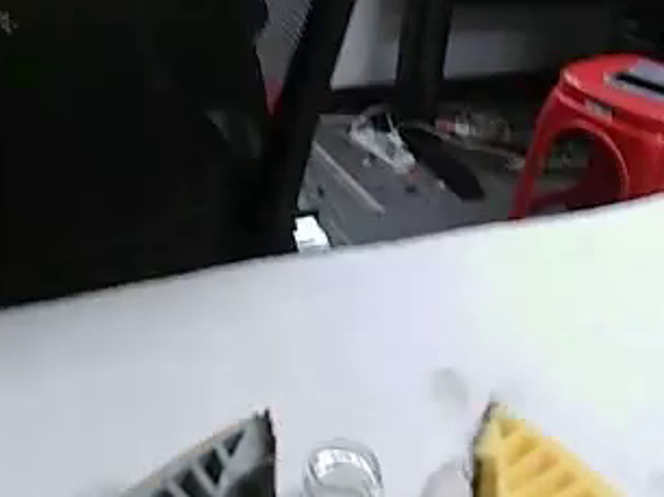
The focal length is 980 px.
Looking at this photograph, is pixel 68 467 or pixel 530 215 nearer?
pixel 68 467

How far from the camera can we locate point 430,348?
0.471 m

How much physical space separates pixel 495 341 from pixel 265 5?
0.253m

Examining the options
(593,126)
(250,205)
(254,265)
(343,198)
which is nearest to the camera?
(254,265)

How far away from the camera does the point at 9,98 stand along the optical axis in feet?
1.808

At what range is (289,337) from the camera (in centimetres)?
46.9

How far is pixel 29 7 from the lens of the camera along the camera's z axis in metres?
0.507

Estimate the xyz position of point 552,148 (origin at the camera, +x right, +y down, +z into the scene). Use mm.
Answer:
(395, -179, 1740)

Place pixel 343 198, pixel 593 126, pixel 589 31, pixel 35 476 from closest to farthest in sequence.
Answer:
pixel 35 476 → pixel 593 126 → pixel 343 198 → pixel 589 31

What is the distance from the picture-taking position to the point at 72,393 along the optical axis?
425 millimetres

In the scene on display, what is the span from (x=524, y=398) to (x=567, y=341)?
5.3cm

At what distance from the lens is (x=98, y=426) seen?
0.411 m

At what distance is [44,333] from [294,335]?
11.6 centimetres

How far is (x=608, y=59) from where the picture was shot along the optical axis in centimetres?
172.8

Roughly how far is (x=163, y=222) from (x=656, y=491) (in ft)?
1.308

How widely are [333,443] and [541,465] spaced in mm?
302

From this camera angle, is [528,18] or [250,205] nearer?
[250,205]

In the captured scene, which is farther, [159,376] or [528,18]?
[528,18]

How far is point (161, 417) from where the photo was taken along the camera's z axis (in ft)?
1.368

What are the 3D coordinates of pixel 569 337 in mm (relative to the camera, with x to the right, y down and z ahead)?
(119, 45, 489)

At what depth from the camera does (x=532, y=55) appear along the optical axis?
7.833 feet

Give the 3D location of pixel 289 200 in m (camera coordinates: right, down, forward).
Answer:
(-0.032, -0.036, 0.735)
